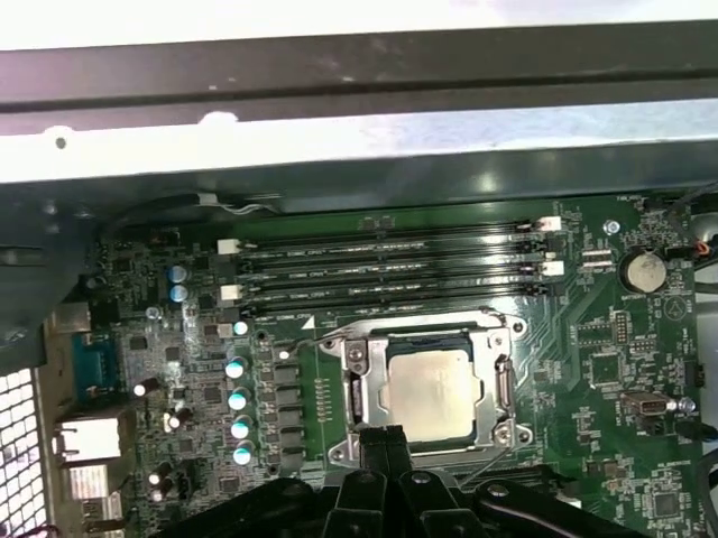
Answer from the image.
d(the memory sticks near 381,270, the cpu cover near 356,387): 5.7 centimetres.
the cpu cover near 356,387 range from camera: 21.3 centimetres.
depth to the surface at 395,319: 21.7 centimetres.
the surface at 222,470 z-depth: 21.5 centimetres.
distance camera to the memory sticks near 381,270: 21.6 centimetres.
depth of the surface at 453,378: 21.2 centimetres.
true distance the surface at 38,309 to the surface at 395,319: 14.4 centimetres.
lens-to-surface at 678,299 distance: 22.7 centimetres.
